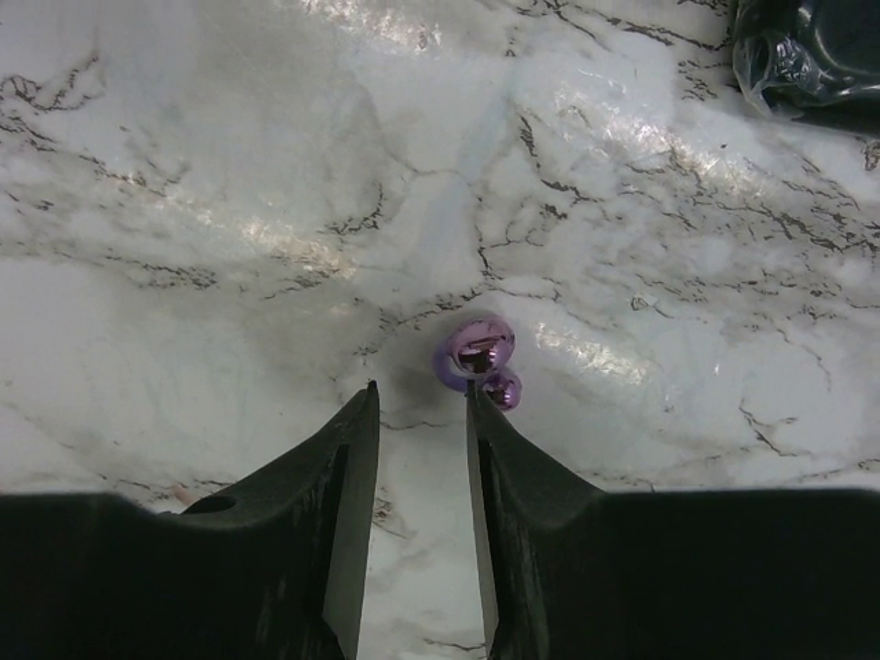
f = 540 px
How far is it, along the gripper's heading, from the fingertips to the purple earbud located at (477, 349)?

0.4 in

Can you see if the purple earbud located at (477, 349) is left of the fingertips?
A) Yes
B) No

B) No

